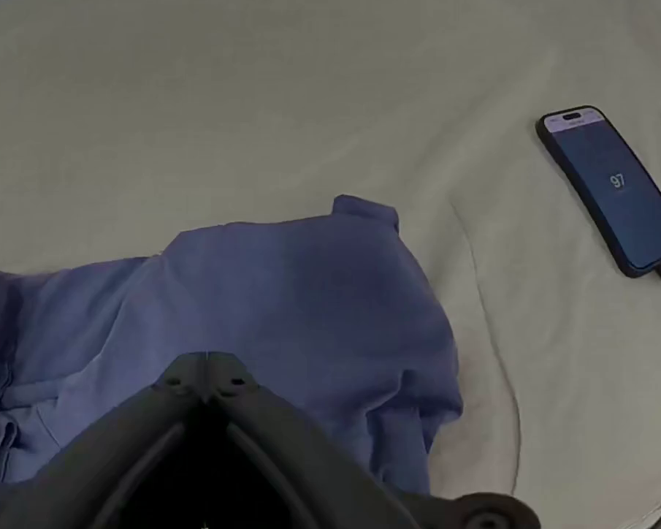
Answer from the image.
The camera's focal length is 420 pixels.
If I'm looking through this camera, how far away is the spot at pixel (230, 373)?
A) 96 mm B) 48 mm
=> A
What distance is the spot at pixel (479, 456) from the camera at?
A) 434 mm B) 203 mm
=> B
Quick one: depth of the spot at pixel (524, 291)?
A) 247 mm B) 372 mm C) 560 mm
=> A
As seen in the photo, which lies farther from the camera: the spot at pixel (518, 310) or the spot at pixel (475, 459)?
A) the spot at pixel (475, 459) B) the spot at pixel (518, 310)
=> B
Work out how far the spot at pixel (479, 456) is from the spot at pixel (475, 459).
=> 3 mm.
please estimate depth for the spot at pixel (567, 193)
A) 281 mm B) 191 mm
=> A
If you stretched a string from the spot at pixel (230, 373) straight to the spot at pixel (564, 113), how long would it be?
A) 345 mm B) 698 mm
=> A
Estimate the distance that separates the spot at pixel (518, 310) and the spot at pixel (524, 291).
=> 14 mm.
